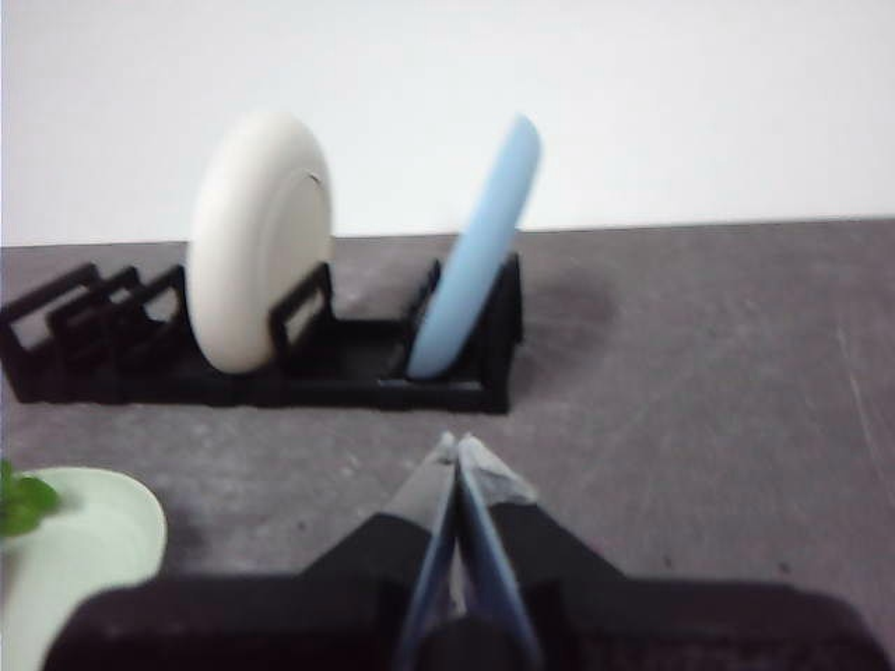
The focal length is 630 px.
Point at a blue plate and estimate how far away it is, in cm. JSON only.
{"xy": [483, 252], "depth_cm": 35.9}
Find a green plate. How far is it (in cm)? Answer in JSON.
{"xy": [86, 545], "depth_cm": 35.9}
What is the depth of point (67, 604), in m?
0.320
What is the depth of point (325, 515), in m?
0.364
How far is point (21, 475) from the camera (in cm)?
37.0
